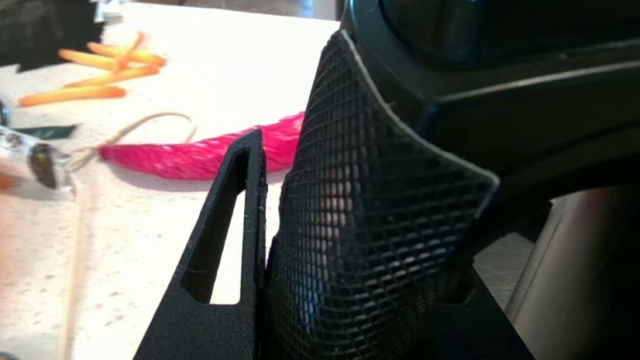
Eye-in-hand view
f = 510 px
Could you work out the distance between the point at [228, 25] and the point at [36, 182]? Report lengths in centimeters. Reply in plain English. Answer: The point at [228, 25] and the point at [36, 182] are 27.2 cm apart.
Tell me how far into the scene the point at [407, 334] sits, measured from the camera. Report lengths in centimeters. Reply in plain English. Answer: Looking through the camera, the point at [407, 334] is about 7.2 cm away.
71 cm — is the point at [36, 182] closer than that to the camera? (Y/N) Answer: Y
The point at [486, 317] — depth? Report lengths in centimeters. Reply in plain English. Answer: The camera sees the point at [486, 317] at a depth of 8.3 cm.
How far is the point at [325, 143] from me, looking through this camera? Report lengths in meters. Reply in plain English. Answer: The estimated depth of the point at [325, 143] from the camera is 0.064 m.
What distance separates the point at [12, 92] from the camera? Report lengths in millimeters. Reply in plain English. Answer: From where the picture was taken, the point at [12, 92] is about 425 mm away.
